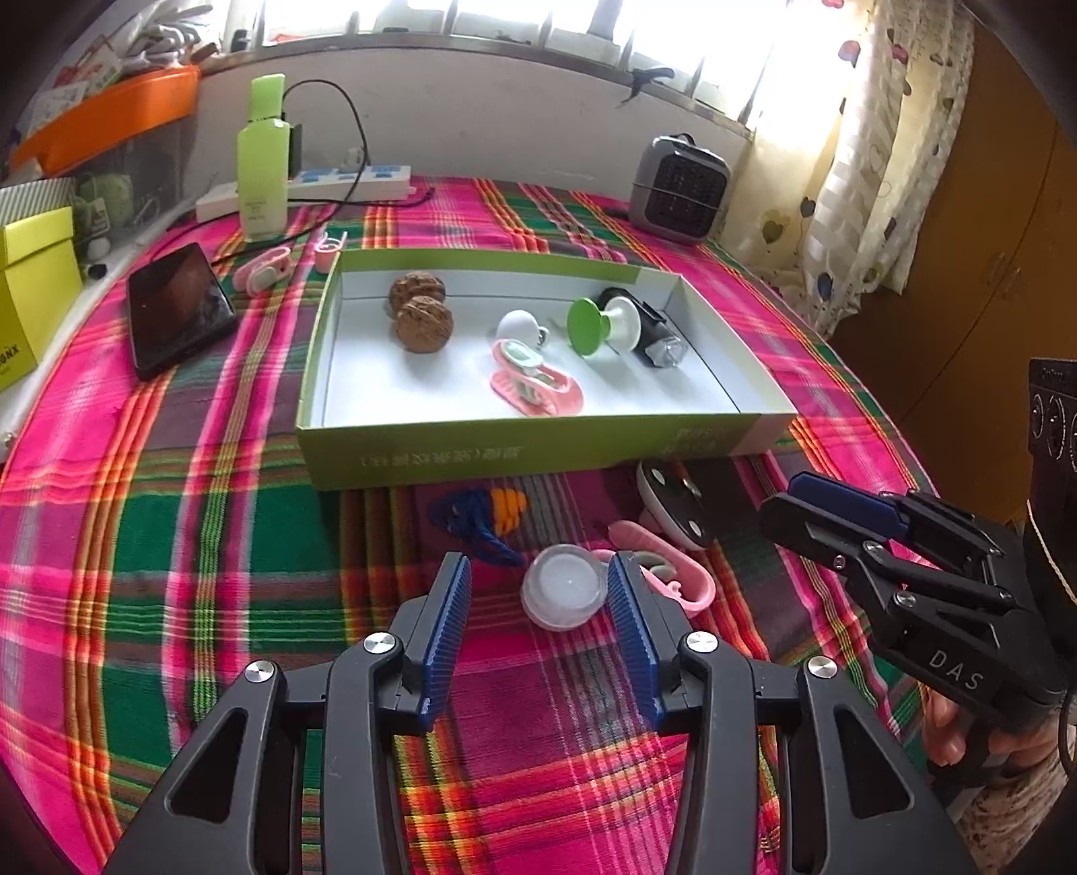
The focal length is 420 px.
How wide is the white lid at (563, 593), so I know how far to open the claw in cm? The width of the white lid at (563, 593) is 2.7 cm.
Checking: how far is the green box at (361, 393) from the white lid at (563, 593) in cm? The actual distance between the green box at (361, 393) and the white lid at (563, 593) is close to 13.0 cm.
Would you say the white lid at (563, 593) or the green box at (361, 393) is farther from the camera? From the camera's viewpoint, the farther of the white lid at (563, 593) and the green box at (361, 393) is the green box.
